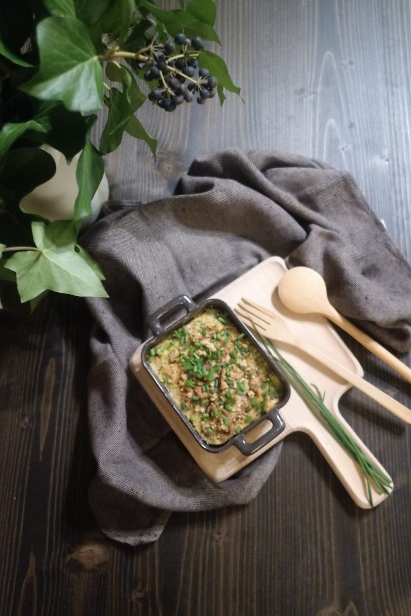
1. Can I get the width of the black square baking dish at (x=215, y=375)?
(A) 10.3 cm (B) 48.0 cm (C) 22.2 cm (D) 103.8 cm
A
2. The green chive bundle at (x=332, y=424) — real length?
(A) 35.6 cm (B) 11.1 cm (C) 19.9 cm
C
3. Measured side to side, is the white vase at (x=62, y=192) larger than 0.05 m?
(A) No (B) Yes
B
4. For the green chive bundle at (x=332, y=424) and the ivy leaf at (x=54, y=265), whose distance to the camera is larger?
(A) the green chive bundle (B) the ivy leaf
A
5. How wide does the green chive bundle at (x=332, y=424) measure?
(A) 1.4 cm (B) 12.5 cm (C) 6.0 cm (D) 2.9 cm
A
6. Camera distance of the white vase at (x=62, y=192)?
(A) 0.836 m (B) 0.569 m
B
